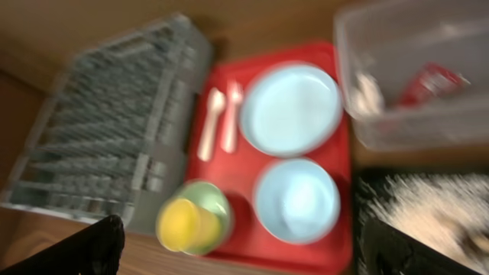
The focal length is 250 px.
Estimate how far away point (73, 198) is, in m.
0.629
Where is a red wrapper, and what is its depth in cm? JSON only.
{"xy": [435, 83], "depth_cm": 36.7}
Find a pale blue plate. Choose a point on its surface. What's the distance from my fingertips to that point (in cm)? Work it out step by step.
Where the fingertips would meet: at (241, 227), depth ≈ 9.5 cm
Pale blue plate: at (291, 114), depth ≈ 45.9 cm
Ahead = object depth - fingertip depth = 45.9 - 9.5 = 36.4 cm
Right of the fingertips ≈ 9.2 cm
Down from the fingertips ≈ -7.7 cm
Total distance = sqrt(ahead^2 + right^2 + down^2) = sqrt(36.4^2 + 9.2^2 + (-7.7)^2) = 38.3 cm
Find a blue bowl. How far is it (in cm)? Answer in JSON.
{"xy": [296, 192], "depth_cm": 39.7}
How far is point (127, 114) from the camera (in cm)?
63.0
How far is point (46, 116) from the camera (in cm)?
71.6
